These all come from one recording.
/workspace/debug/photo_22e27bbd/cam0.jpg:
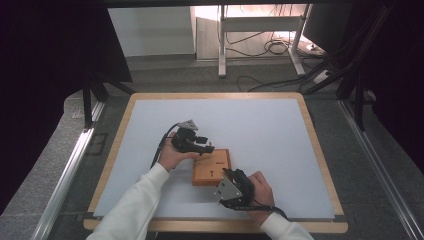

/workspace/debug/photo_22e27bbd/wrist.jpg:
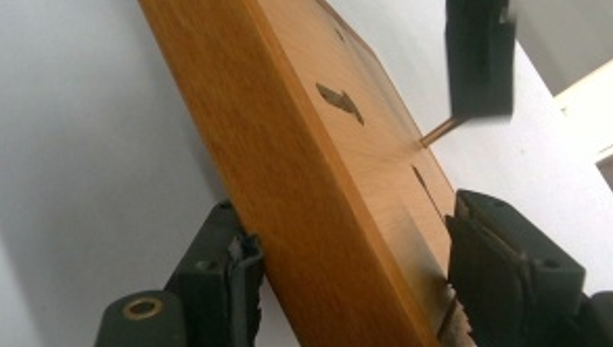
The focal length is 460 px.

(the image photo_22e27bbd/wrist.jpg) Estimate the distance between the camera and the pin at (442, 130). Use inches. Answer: about 9.1 in
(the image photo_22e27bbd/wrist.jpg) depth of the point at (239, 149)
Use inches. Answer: about 3.3 in
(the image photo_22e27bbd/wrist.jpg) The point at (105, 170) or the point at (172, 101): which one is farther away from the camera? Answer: the point at (172, 101)
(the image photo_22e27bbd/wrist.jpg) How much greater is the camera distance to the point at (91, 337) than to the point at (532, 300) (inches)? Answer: about 2.2 in
